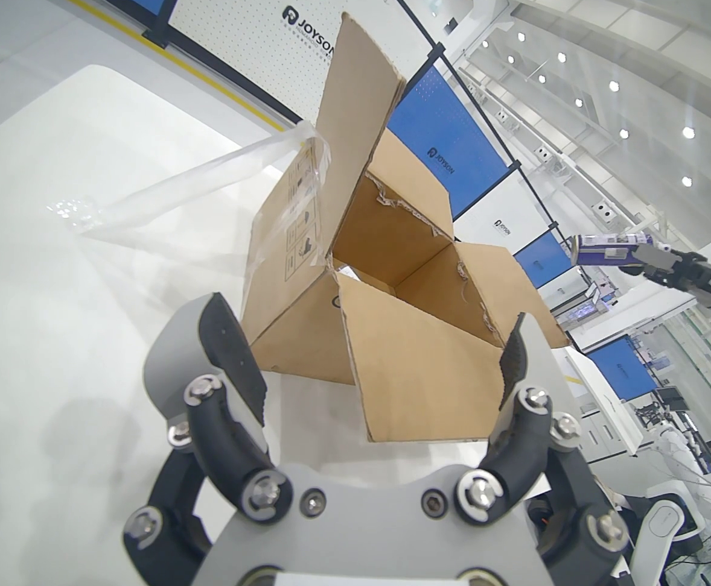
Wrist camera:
Question: Assess if pixel 416,58 is at a larger distance from the camera than pixel 229,421.
(1) Yes
(2) No
Answer: (1)

Question: Assess if pixel 573,328 is at a larger distance from the camera than pixel 614,359.
(1) Yes
(2) No
Answer: (1)

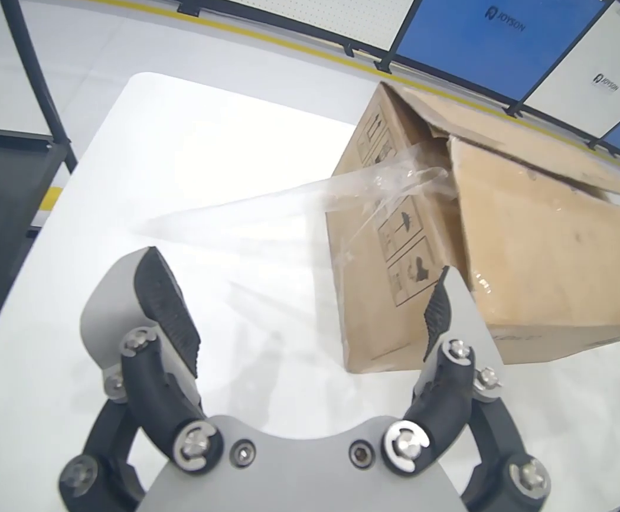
Question: Assess if pixel 239,80 is at a larger distance from the camera than pixel 465,412.
(1) No
(2) Yes
Answer: (2)

Question: Assess if pixel 46,480 is at a larger distance from the camera than pixel 226,420.
(1) Yes
(2) No
Answer: (1)

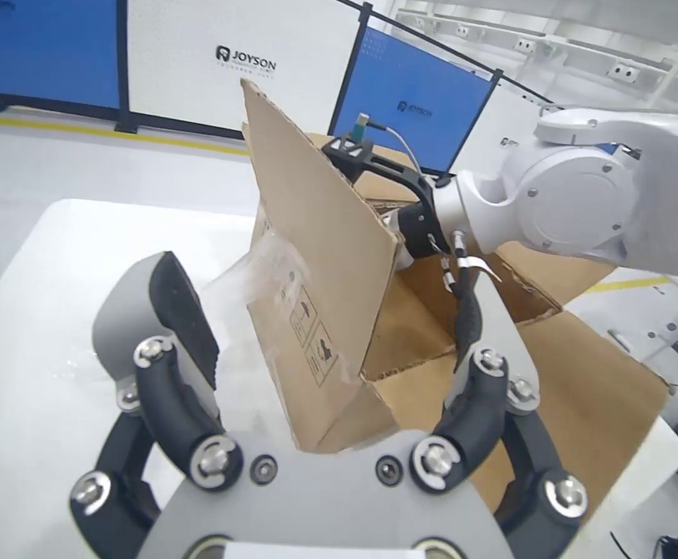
Question: Assess if pixel 251,195 is at a larger distance from the camera than pixel 589,18.
(1) Yes
(2) No
Answer: (2)

Question: Assess if pixel 199,33 is at a larger distance from the camera than pixel 354,484.
(1) Yes
(2) No
Answer: (1)

